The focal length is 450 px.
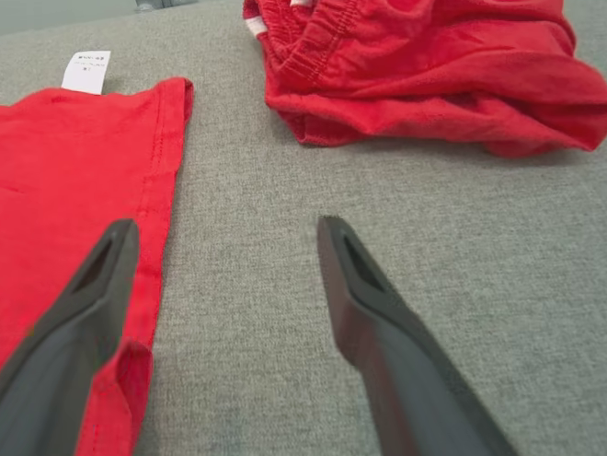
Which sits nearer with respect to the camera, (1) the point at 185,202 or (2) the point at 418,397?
(2) the point at 418,397

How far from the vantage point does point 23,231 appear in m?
0.188

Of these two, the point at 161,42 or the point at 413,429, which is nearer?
the point at 413,429

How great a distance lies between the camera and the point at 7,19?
0.588 m

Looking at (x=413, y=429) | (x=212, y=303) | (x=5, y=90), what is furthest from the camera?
(x=5, y=90)

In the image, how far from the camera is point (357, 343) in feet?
0.293

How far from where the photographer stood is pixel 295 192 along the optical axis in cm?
20.8

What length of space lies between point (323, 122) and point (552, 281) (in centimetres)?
11.2

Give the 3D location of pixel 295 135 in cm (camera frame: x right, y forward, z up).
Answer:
(-0.4, 22.7, 4.6)

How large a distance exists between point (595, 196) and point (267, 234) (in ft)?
0.447

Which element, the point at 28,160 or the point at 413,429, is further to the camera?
the point at 28,160

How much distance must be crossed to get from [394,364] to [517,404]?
0.342 ft

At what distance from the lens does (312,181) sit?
0.212 metres

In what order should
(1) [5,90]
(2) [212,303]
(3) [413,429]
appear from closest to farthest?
(3) [413,429] → (2) [212,303] → (1) [5,90]

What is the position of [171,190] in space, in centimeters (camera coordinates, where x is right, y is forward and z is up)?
(-6.0, 20.2, 1.7)

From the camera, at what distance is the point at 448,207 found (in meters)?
0.205

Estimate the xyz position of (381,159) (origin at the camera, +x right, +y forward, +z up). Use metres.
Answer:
(0.035, 0.221, 0.032)

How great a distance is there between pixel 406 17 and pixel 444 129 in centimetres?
5.1

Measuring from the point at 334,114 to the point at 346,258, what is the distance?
0.418 feet

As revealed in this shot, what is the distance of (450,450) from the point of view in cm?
6.6

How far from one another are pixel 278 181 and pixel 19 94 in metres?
0.188

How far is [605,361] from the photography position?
0.555 ft

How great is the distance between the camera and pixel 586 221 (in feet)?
0.666
